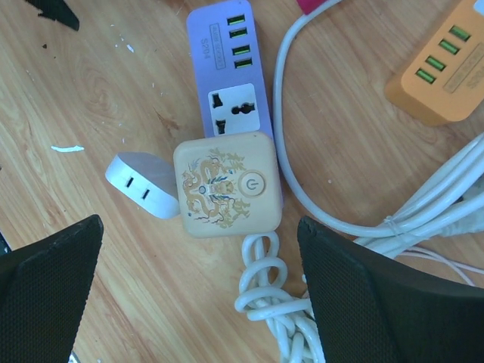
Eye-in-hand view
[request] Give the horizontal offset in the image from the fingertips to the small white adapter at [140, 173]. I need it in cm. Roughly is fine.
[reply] For the small white adapter at [140, 173]: 4 cm left.
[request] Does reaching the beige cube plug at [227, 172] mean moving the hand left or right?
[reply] Looks like right.
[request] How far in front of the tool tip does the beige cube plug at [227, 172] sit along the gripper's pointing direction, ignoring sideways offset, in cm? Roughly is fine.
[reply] 4 cm forward.
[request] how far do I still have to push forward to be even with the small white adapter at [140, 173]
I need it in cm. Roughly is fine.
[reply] Around 5 cm forward.
